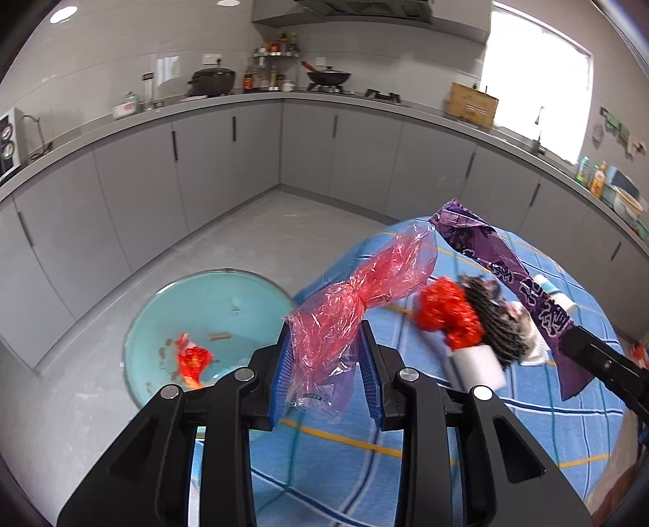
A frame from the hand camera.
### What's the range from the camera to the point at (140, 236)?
94 centimetres

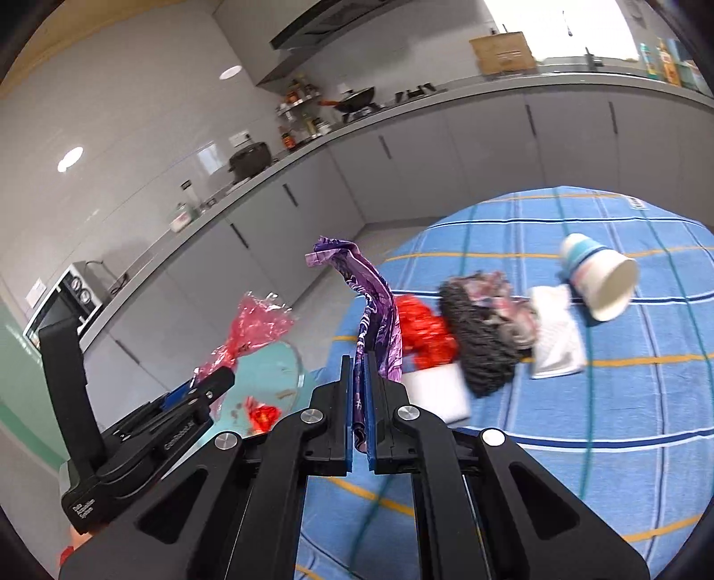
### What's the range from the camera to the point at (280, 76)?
178 centimetres

